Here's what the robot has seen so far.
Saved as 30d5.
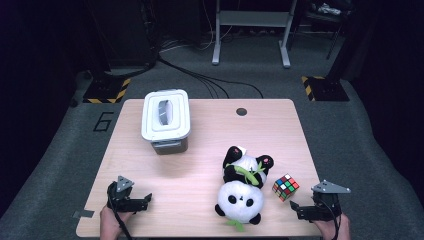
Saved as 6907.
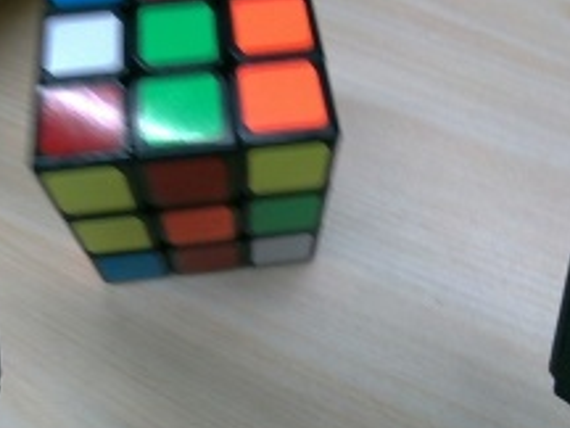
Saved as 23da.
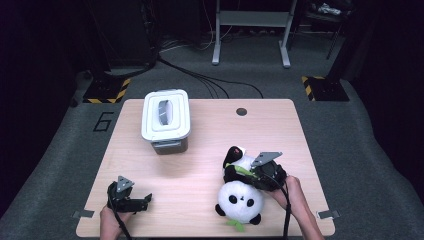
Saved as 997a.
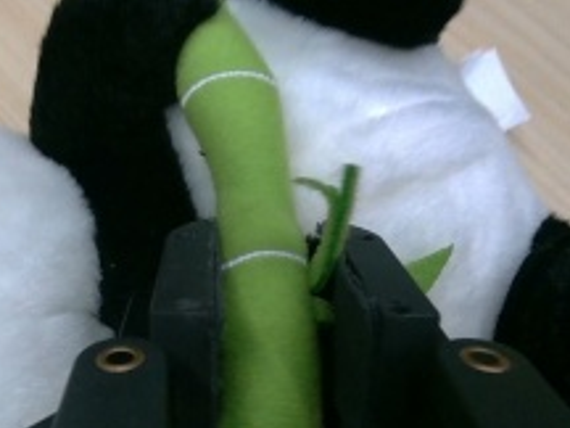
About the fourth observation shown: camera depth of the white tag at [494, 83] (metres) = 0.264
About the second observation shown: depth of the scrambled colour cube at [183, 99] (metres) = 0.107
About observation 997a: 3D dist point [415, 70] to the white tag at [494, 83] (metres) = 0.143
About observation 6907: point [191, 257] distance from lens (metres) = 0.140
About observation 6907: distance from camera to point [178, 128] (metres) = 0.104
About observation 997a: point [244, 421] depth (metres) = 0.081
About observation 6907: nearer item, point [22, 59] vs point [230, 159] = point [230, 159]
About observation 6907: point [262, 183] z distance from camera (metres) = 0.115
